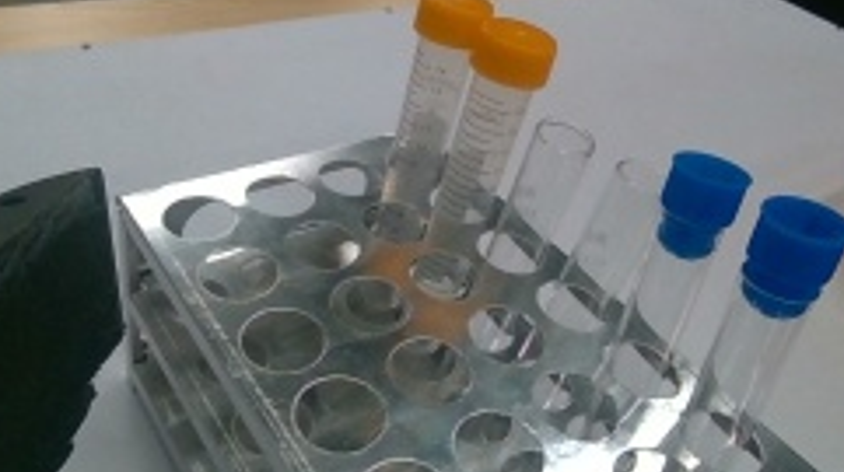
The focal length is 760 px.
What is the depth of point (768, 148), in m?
0.450
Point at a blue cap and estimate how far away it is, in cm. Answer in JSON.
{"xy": [705, 187], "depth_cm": 15.3}
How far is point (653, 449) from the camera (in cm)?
16.4
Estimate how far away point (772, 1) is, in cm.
69.1
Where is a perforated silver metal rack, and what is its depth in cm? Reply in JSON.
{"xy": [418, 463], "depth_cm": 15.0}
